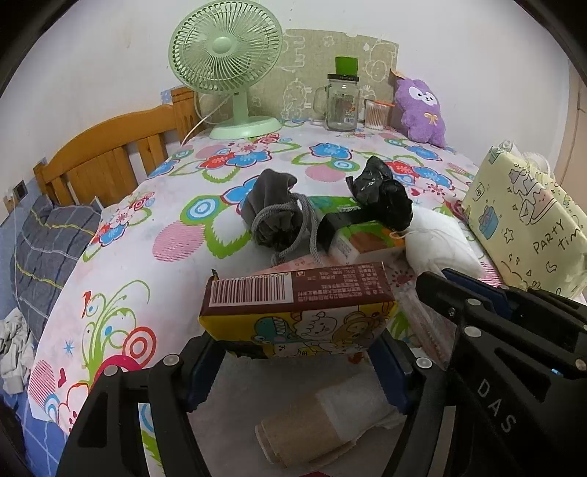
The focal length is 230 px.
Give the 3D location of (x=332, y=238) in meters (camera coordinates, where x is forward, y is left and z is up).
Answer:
(0.150, -0.025, 0.012)

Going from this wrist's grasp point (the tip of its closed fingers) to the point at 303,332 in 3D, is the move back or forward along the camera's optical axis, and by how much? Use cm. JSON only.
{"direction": "back", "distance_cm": 4.7}

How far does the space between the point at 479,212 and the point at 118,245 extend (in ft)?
1.286

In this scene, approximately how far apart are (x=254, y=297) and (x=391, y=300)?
4.8 cm

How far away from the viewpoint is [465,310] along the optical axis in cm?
7.6

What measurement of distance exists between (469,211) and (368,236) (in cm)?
16.1

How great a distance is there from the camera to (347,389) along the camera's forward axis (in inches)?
3.70

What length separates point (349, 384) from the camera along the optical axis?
9.8cm

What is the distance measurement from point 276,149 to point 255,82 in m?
0.163

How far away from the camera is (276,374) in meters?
0.113

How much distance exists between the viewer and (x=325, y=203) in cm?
17.4

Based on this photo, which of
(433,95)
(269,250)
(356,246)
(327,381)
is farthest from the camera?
(433,95)

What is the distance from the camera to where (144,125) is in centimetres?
47.7

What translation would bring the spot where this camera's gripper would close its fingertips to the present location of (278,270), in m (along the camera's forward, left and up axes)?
(0.020, 0.012, 0.026)

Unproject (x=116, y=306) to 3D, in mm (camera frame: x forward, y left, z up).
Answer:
(138, 146, -41)

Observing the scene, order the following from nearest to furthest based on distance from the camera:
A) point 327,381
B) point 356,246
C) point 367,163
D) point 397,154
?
point 327,381 < point 356,246 < point 367,163 < point 397,154

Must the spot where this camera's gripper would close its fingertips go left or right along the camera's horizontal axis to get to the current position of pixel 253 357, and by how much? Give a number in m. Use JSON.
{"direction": "left", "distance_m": 0.021}

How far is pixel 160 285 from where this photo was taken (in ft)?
0.510

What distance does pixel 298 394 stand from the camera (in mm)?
105

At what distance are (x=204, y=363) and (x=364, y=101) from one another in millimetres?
691

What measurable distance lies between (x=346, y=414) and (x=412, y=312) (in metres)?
0.082

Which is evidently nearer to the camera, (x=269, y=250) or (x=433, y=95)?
(x=269, y=250)

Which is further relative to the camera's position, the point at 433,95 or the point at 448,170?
the point at 433,95

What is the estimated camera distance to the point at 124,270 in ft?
0.540

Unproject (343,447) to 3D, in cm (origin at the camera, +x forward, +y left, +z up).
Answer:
(7.7, -2.3, -9.1)

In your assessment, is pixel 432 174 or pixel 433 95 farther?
pixel 433 95

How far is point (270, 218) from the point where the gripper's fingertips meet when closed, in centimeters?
6.9
